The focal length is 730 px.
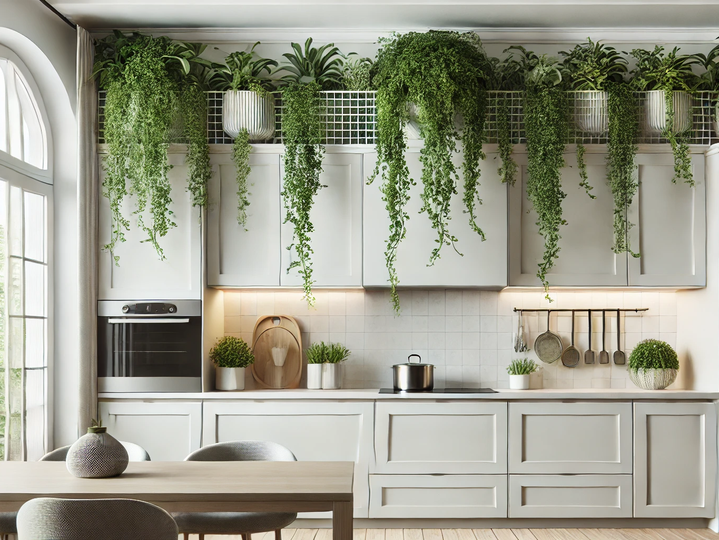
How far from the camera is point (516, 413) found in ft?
12.3

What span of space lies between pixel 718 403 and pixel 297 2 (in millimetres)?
2990

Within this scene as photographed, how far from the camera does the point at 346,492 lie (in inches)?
81.7

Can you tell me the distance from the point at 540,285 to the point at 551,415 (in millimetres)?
681

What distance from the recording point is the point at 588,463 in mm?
3734

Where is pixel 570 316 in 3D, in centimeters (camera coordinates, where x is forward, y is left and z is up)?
(429, -125, -27)

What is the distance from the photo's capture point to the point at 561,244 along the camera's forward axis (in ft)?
12.7

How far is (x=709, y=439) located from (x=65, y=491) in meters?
3.11

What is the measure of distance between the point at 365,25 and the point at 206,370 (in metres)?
2.12

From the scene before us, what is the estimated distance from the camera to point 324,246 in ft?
12.8

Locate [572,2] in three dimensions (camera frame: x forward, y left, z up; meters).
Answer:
(3.75, -1.10, 1.38)

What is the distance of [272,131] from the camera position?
12.9ft

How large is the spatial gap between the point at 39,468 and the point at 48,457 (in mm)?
301

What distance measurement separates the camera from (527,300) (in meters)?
4.28

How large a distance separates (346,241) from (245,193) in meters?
0.59

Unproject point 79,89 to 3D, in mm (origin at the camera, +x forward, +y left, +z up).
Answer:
(3750, 1438, 923)

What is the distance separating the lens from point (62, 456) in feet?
9.04

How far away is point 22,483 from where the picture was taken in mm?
2168
